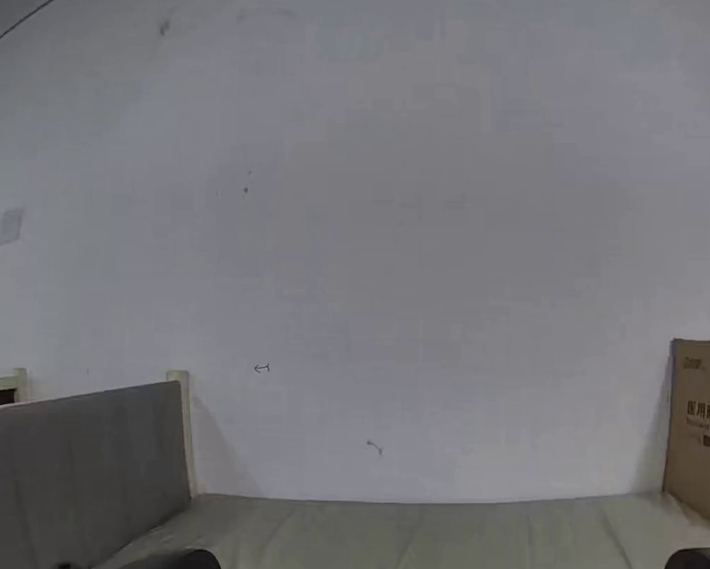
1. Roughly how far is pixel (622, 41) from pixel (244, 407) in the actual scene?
Approx. 184.3 cm.
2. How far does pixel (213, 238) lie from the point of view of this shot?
Approx. 123.1 cm.
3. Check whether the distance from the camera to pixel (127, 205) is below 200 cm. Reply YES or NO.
YES.
